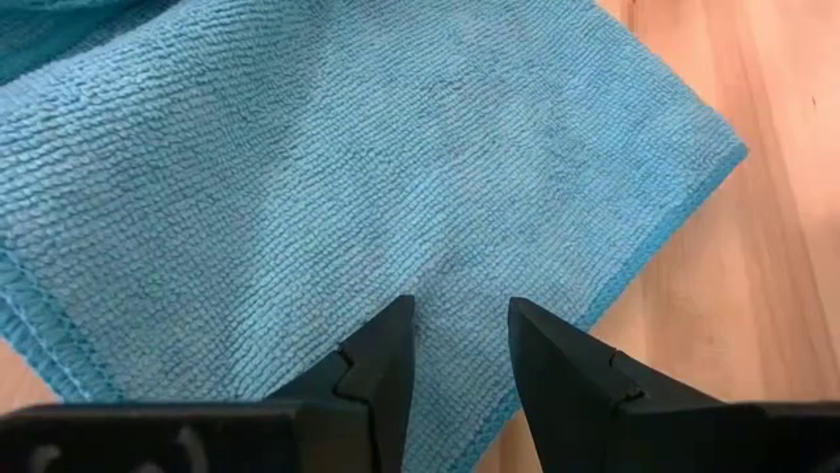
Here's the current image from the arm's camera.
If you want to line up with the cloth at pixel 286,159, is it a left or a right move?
Left.
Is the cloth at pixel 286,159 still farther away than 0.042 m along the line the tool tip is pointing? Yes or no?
No.
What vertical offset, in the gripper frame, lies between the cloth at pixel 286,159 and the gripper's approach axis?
Up: 0.037 m.
